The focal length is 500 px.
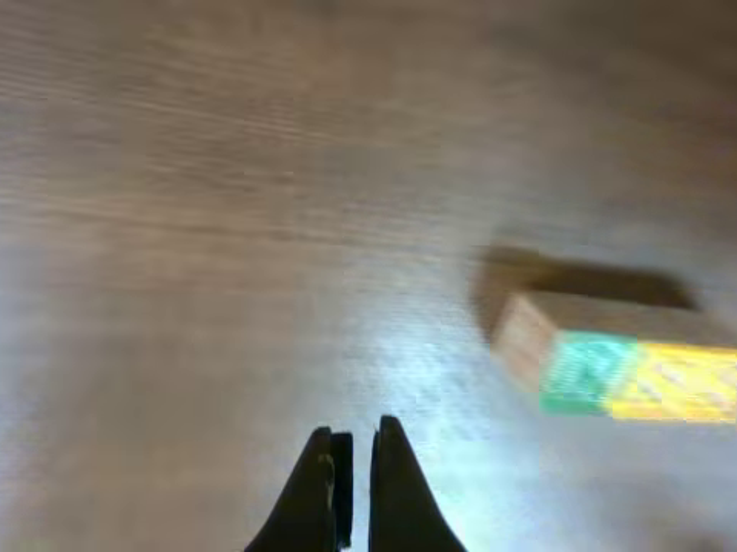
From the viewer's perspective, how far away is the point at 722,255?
19.5 centimetres

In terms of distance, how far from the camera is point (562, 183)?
16.4 cm

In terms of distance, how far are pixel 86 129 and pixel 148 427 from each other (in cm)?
10.2

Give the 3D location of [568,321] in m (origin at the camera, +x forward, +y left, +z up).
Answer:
(0.165, -0.065, -0.015)

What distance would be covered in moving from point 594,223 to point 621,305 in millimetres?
35

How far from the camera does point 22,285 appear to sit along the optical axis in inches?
5.41

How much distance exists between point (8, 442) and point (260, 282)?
0.102 metres

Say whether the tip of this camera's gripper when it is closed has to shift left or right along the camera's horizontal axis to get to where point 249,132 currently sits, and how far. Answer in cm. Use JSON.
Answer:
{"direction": "left", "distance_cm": 2.6}

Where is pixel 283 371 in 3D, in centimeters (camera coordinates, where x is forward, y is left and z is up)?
(17.3, 3.0, -3.3)

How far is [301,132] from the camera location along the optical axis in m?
0.137

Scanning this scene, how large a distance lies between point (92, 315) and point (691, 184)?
20.2 cm

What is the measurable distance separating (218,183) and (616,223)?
0.134 m

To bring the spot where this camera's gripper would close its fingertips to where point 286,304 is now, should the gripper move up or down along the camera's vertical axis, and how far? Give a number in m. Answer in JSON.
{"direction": "up", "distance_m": 0.025}

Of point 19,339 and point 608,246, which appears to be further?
point 608,246

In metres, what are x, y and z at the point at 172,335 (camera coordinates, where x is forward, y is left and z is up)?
(0.156, 0.063, -0.019)

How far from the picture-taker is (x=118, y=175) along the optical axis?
13.1 centimetres

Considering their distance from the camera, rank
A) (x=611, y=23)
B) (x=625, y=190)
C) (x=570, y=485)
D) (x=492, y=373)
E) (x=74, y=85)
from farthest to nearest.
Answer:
1. (x=570, y=485)
2. (x=492, y=373)
3. (x=625, y=190)
4. (x=611, y=23)
5. (x=74, y=85)

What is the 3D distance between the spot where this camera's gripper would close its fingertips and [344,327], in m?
0.077

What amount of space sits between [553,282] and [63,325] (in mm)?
163

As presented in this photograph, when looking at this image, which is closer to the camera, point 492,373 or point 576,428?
point 492,373

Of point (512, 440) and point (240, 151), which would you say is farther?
point (512, 440)

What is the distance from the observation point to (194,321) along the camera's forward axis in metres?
0.156

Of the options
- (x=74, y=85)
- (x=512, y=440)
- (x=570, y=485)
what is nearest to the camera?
(x=74, y=85)

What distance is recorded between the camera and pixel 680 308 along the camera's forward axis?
0.203 metres

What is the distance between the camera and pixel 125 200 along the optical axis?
134mm

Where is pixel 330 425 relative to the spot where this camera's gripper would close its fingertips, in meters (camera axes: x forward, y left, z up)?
(0.095, 0.009, -0.023)

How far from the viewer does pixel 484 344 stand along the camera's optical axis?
0.188 metres
